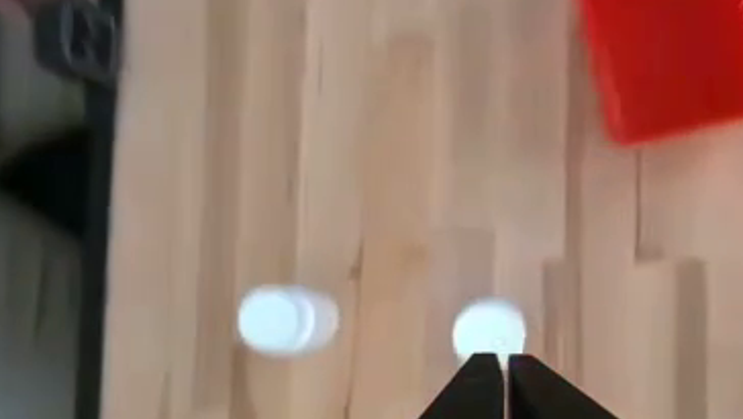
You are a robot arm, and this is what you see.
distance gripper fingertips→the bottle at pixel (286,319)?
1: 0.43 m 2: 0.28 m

2

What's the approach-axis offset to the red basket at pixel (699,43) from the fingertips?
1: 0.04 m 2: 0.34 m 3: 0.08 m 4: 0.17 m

2

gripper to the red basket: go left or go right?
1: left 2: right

2

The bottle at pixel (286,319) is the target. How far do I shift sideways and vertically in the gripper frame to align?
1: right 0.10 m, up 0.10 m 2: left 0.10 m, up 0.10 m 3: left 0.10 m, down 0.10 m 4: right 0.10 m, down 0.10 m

3

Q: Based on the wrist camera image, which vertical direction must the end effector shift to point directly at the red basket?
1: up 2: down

1

